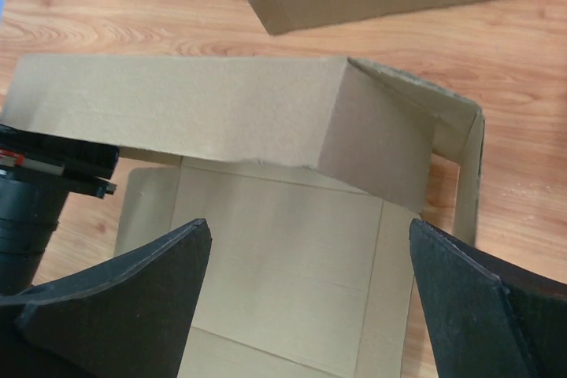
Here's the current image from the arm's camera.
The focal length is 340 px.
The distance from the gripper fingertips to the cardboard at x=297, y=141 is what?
roughly 40 mm
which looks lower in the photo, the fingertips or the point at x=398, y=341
the point at x=398, y=341
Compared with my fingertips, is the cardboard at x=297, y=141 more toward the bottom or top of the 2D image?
top
